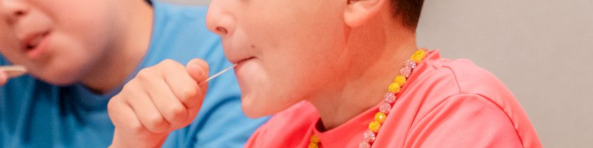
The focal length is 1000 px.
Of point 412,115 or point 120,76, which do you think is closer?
point 412,115

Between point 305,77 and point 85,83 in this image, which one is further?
point 85,83

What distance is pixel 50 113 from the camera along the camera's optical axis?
161cm

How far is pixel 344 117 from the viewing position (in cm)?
101

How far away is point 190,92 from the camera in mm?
1006

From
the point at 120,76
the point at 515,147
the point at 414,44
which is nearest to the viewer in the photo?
the point at 515,147

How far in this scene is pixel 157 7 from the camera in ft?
5.20

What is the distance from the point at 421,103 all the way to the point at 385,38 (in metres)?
0.11

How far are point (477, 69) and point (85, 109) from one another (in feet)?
2.68

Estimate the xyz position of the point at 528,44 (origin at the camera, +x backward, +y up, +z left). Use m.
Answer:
(-1.80, 0.05, -0.43)

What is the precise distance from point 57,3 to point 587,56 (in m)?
0.95

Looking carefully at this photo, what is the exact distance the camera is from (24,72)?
1.48 meters

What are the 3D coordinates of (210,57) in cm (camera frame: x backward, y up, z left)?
(-150, 2, 13)

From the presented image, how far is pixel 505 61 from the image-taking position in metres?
1.80

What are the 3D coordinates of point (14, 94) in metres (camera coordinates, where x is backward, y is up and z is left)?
(-1.65, -0.03, 0.45)

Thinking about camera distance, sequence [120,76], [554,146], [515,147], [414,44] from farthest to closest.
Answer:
[554,146] → [120,76] → [414,44] → [515,147]

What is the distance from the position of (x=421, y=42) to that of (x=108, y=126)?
58 cm

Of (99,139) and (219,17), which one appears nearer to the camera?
(219,17)

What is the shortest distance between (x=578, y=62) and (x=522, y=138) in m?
0.98

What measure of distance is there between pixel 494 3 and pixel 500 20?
0.11ft

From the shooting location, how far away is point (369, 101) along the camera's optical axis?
99 cm

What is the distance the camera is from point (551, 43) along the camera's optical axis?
1805mm

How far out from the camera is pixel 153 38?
1565 millimetres
